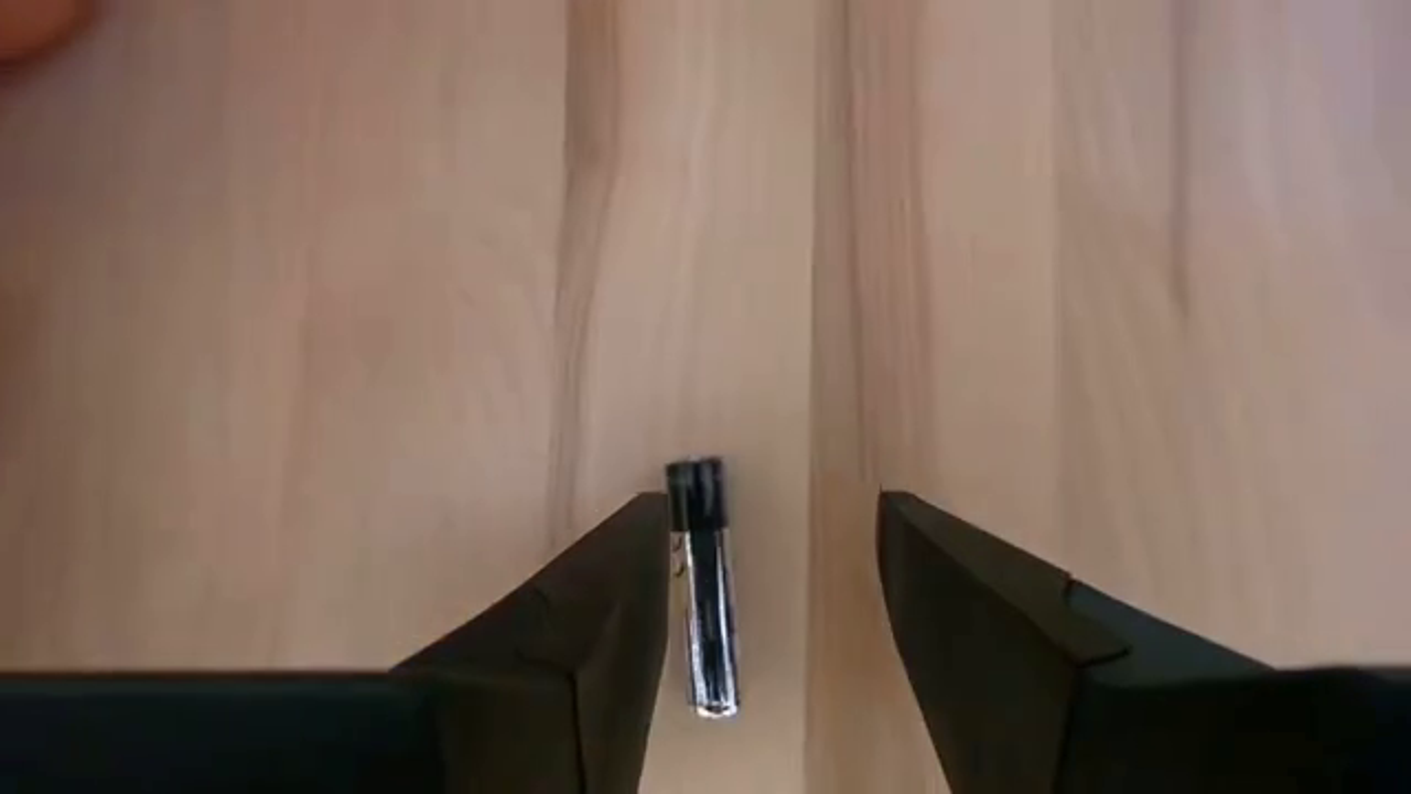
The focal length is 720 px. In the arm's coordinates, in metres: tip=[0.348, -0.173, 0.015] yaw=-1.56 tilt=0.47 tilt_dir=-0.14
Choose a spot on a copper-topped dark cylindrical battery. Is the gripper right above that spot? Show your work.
Copper-topped dark cylindrical battery: at (693, 475)
Spot straight below the gripper: (758, 523)
Error right in the picture ≈ -0.012 m
Error up in the picture ≈ 0.009 m
Picture right, in the arm's axes = (cos(yaw), sin(yaw)) = (cos(-1.56), sin(-1.56)) = (0.011, -1.000)
Picture up, in the arm's axes = (-sin(yaw), cos(yaw)) = (1.000, 0.011)
Move = error right * picture right + error up * picture up = -0.012 * (0.011, -1.000) + 0.009 * (1.000, 0.011) = (0.009, 0.012) m
New position = tip + move = (0.348, -0.173) + (0.009, 0.012) = (0.357, -0.161) m
Length of the move = sqrt(0.009^2 + 0.012^2) = 0.015 m
Lined up (within 0.02 m)? 0.015 < 0.02, so yes
